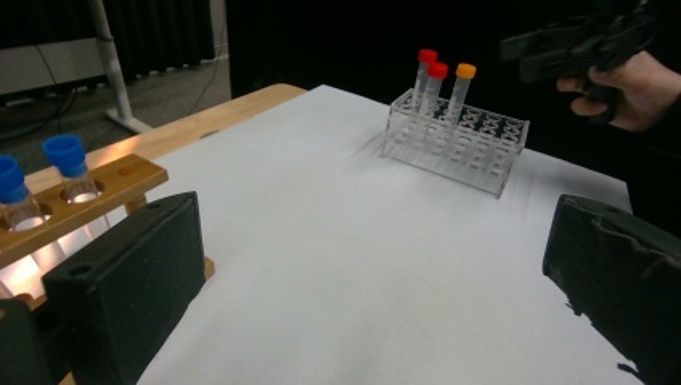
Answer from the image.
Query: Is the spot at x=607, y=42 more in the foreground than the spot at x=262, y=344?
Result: no
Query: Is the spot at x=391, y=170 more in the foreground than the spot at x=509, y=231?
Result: no
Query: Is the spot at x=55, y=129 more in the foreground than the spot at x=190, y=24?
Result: yes
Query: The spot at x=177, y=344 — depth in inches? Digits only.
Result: 8.9
